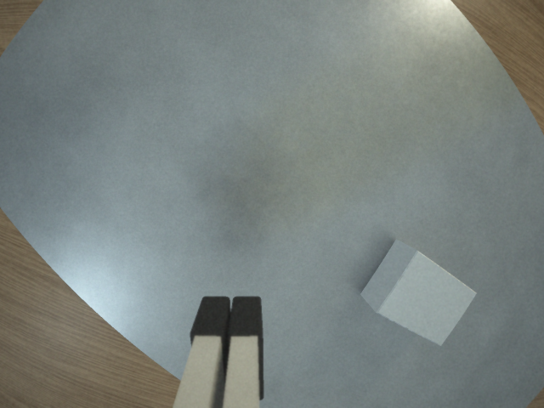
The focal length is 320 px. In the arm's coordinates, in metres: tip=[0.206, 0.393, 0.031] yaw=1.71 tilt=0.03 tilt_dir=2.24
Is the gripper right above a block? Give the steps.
Block: pixel (417, 293)
Going straight down, the gripper lands at: (237, 262)
Error right in the picture ≈ 0.101 m
Error up in the picture ≈ -0.015 m
Picture right, in the arm's axes = (cos(yaw), sin(yaw)) = (cos(1.71), sin(1.71)) = (-0.139, 0.990)
Picture up, in the arm's axes = (-sin(yaw), cos(yaw)) = (-0.990, -0.139)
Move = error right × picture right + error up × picture up = 0.101 × (-0.139, 0.990) + (-0.015) × (-0.990, -0.139) = (0.001, 0.102) m
Goal = tip + move = (0.206, 0.393) + (0.001, 0.102) = (0.207, 0.495) m
Distance to move = √(0.001² + 0.102²) = 0.102 m
Lined up (within 0.02 m)? 0.102 ≥ 0.02, so no
